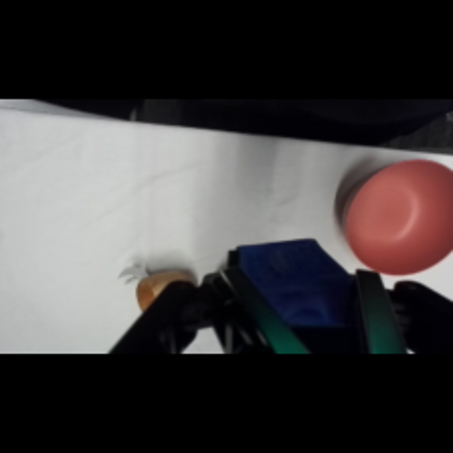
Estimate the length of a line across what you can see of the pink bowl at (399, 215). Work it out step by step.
Real span ≈ 17.2 cm
Edges: (396, 162), (396, 274)
Span in pixels = 274 − 162 = 112 px
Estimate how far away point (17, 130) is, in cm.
40.5
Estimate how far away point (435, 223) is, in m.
0.39
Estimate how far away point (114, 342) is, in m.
0.50
